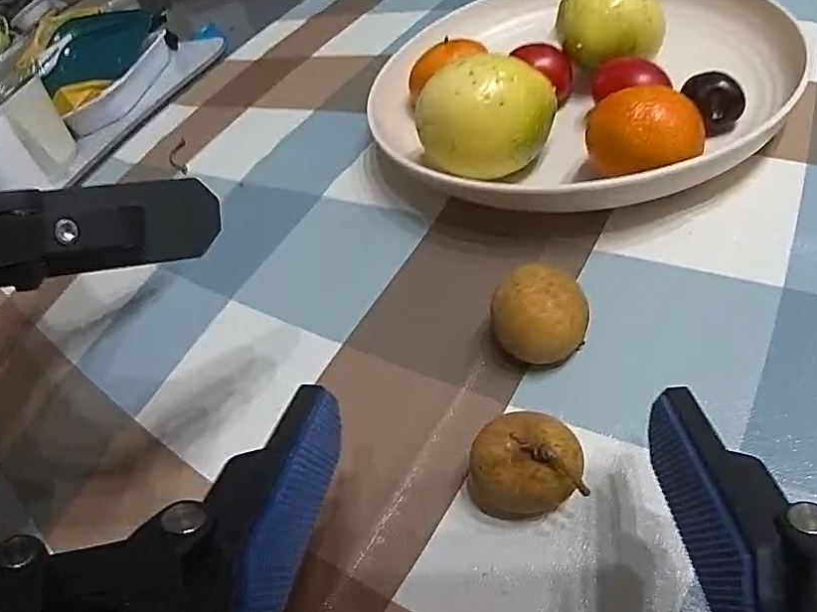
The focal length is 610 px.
<question>Can I get the width of the stemmed brown fruit at pixel [525, 464]? Roughly is fine. Say it as you would aloud.</question>
<answer>Twenty-eight millimetres.</answer>
<question>What is the depth value of the plate? Roughly is fine. Say it as you would aloud.</question>
<answer>Two hundred thirty-eight millimetres.</answer>
<question>Give your best guess for how wide the round brown fruit at pixel [540, 313] is. Roughly is fine. Say it as you would aloud.</question>
<answer>Twenty-eight millimetres.</answer>
